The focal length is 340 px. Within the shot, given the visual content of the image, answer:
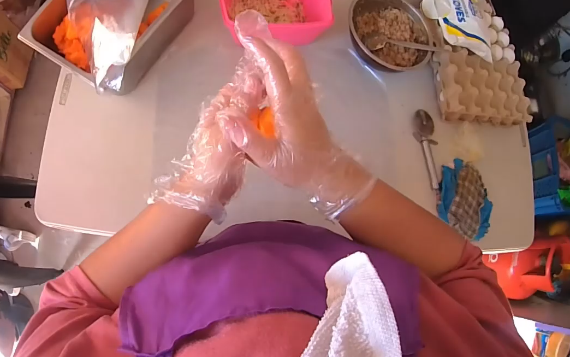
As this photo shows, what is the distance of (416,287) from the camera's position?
250mm

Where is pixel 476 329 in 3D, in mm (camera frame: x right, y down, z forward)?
(152, 111, 206)

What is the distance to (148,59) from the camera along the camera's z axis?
1.926 feet

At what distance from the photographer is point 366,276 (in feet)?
0.551

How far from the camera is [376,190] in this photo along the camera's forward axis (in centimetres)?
31.4

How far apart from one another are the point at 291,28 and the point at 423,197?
442 mm

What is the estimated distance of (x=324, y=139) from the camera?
0.975ft

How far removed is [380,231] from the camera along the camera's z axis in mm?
313

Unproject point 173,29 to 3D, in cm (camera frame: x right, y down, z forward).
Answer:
(-22.0, -31.1, 62.0)

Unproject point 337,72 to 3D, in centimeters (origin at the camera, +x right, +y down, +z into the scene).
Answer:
(12.4, -23.2, 71.9)

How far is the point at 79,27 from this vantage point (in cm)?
48.1

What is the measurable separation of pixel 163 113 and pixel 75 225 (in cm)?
29.2

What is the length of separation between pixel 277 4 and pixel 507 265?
124.6cm

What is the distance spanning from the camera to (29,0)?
1.172m

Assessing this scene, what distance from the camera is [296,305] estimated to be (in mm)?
189
